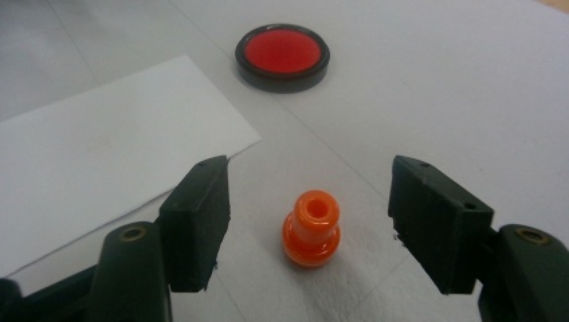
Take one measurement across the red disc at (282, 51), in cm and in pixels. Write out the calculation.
True size: about 5.5 cm
Edges: (244, 51), (320, 51)
Apparent size = 320 - 244 = 76 px
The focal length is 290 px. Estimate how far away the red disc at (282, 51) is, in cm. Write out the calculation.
Distance from the camera = focal length * true size / apparent size = 290 * 5.5 / 76 = 21.0 cm
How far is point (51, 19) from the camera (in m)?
0.252
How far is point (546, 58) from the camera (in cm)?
23.9
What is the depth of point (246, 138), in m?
0.180
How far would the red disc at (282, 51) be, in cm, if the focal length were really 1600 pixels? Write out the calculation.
Distance from the camera = focal length * true size / apparent size = 1600 * 5.5 / 76 = 115.8 cm
